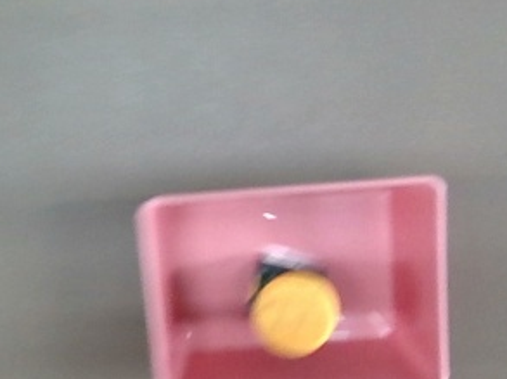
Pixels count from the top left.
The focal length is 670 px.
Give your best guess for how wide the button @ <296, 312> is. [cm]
4.3 centimetres

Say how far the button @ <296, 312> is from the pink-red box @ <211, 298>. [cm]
9.0 centimetres

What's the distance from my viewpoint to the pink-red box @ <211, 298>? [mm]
396 millimetres

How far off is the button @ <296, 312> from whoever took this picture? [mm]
315 millimetres

